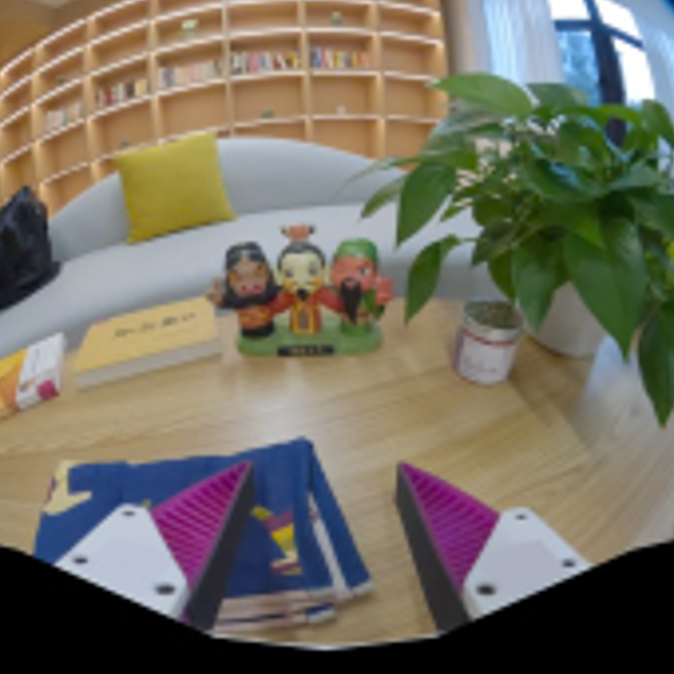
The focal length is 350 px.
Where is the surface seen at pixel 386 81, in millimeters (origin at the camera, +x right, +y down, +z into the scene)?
(433, -2125, 2283)

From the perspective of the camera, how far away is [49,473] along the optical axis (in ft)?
0.772

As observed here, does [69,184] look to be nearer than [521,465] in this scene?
No

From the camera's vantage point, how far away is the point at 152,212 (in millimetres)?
1040

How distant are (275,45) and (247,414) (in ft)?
9.333

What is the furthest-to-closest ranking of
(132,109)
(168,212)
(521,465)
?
(132,109)
(168,212)
(521,465)

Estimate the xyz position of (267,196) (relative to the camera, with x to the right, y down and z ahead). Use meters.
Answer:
(-0.264, -0.543, 1.243)

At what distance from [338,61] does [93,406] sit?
2.883 m

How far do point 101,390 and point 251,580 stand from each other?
0.302 meters

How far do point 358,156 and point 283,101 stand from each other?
1470 mm

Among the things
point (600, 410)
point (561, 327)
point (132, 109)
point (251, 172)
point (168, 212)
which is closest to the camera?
point (600, 410)

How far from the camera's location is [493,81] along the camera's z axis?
0.652 feet

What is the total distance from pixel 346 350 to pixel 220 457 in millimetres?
197

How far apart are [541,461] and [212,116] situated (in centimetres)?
281.6

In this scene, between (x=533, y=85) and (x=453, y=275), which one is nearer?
(x=533, y=85)

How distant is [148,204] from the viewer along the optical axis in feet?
3.377

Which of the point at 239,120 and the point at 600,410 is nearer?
the point at 600,410

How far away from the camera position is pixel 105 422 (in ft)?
1.003

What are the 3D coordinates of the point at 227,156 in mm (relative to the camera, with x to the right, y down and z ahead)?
(-415, -697, 1162)

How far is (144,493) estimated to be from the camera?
21.8cm

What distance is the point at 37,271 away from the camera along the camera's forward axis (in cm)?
76.3

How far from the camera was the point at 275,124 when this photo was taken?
228.4cm

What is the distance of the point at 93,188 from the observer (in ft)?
3.340
